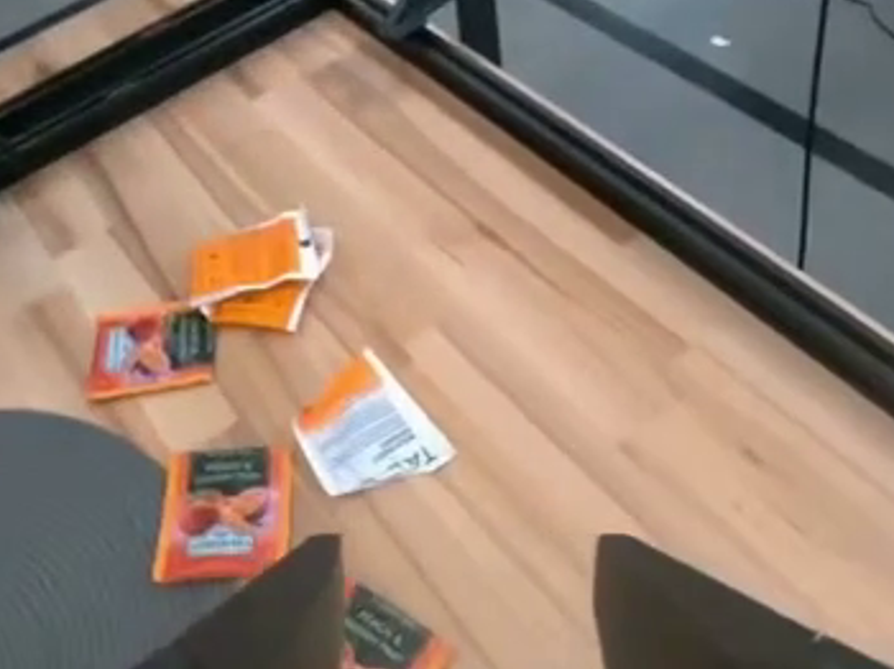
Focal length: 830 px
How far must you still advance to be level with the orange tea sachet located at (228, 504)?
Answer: Around 286 millimeters forward.
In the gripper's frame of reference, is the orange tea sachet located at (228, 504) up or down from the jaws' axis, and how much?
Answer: Move 129 millimeters down.
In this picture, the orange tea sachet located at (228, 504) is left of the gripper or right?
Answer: The orange tea sachet located at (228, 504)? left.
